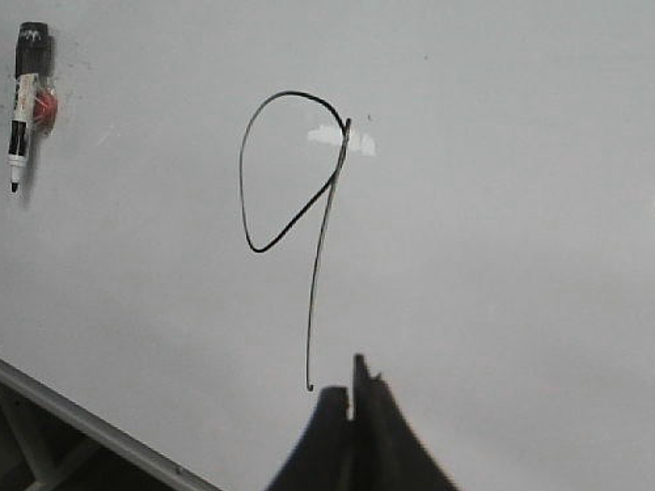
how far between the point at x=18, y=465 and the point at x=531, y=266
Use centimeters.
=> I get 108.0 centimeters.
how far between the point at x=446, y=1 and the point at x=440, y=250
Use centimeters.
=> I get 15.0 centimeters.
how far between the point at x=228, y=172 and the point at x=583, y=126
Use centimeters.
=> I get 24.6 centimeters.
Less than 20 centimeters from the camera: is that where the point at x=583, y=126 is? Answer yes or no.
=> No
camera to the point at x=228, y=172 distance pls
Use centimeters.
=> 47.5 centimeters.
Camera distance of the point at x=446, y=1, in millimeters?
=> 392 millimeters from the camera.
